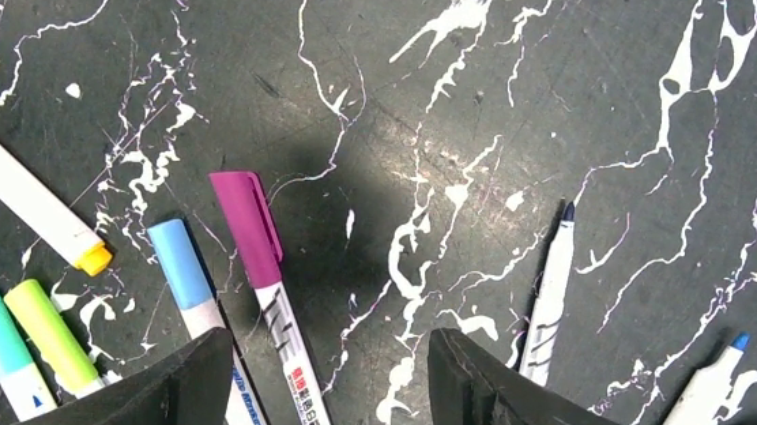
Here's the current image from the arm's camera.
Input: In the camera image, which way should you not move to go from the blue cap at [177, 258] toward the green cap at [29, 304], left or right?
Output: Right.
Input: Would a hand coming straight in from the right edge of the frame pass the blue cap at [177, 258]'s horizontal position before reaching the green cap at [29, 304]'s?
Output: Yes.
